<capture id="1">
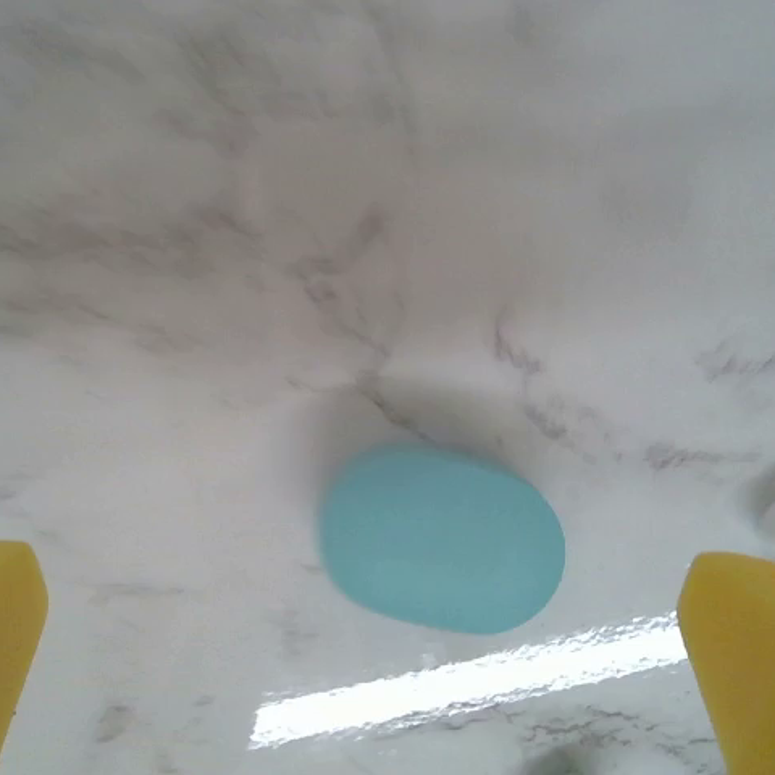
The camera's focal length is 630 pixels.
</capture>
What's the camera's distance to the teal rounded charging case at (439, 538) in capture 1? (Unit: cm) 14.7 cm
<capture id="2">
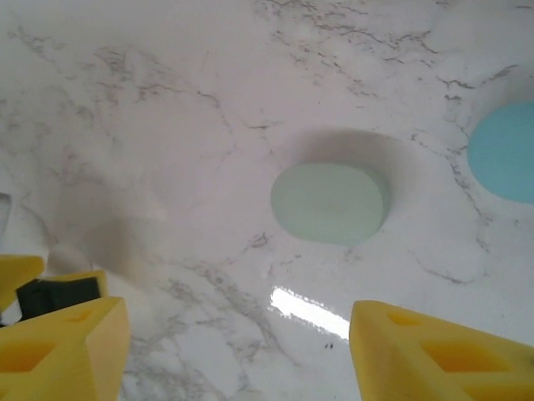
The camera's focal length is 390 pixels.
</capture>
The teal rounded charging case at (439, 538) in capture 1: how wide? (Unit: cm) 4.2 cm
